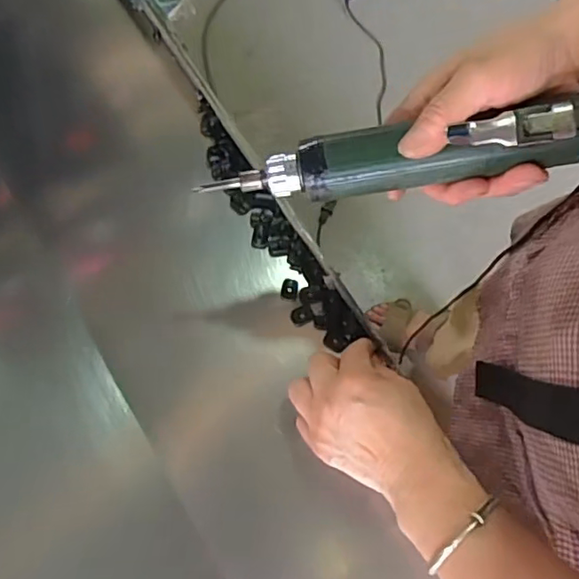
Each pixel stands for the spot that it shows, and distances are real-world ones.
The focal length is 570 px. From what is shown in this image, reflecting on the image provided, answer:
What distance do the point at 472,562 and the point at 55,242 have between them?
0.92m

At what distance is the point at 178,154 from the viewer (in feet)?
3.50

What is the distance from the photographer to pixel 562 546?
1.232ft

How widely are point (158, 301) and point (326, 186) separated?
2.923 feet

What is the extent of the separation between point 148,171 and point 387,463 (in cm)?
82.6

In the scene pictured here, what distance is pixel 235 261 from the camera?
1.24m

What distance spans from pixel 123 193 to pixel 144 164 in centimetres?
6.6

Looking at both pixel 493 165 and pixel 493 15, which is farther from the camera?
pixel 493 15

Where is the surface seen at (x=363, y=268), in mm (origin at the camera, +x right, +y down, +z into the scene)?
(163, -46, 1256)

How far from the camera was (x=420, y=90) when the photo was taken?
35.2 centimetres

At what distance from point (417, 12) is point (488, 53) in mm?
1249

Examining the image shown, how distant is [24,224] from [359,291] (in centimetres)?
68.6

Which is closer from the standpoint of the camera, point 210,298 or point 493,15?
point 210,298

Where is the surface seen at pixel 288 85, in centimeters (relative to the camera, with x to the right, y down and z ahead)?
(-0.3, -52.7, 147.9)

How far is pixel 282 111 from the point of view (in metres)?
1.51

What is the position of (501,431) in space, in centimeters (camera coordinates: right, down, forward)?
(18.3, 12.2, 49.3)

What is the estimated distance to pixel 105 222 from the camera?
3.541 ft

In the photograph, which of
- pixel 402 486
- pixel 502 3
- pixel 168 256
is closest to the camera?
pixel 402 486

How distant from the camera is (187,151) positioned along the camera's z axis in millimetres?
1070

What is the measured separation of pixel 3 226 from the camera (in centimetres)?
96.5

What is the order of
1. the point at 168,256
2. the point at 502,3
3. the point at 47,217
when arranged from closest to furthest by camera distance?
the point at 47,217, the point at 168,256, the point at 502,3

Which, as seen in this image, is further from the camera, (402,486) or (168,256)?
(168,256)

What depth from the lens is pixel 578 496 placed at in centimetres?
33.7
